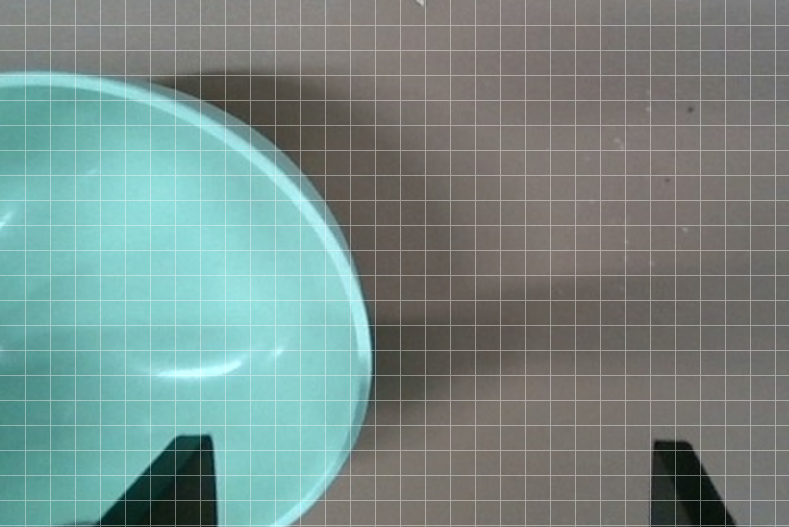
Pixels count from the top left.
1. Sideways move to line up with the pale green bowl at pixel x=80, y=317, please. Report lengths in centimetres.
Left by 11.4 centimetres.
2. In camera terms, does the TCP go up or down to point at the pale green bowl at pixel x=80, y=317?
Up.
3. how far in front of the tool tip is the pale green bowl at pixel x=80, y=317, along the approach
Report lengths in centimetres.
6.6 centimetres.
